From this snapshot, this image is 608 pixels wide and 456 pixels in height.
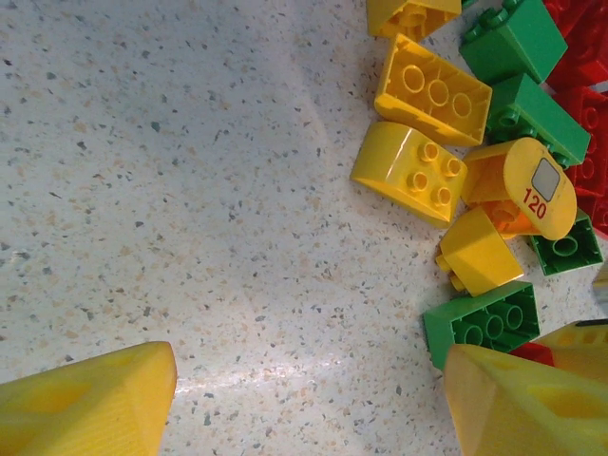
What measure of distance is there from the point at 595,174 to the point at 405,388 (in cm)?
18.1

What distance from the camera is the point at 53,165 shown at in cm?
13.5

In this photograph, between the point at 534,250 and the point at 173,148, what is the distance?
22.7cm

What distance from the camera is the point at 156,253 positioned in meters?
0.15

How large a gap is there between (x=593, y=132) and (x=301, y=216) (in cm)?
20.3

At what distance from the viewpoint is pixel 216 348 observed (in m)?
0.16

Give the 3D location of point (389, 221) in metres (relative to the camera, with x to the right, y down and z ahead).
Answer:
(0.044, -0.003, 0.194)

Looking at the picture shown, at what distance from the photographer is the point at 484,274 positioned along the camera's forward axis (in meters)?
0.19

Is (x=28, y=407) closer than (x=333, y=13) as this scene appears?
Yes

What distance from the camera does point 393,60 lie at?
0.17 meters

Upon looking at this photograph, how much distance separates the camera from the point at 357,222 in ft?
0.61

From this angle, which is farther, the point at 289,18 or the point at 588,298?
the point at 588,298

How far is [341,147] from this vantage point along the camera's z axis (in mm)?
182

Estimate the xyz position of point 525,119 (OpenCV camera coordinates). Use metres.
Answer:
(0.117, -0.057, 0.194)

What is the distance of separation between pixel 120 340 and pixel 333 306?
94 millimetres

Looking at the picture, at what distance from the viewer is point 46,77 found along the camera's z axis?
0.438 ft

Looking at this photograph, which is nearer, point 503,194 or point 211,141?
point 211,141

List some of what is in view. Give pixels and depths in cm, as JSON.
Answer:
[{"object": "upside-down green brick", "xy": [480, 324], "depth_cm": 19.4}]
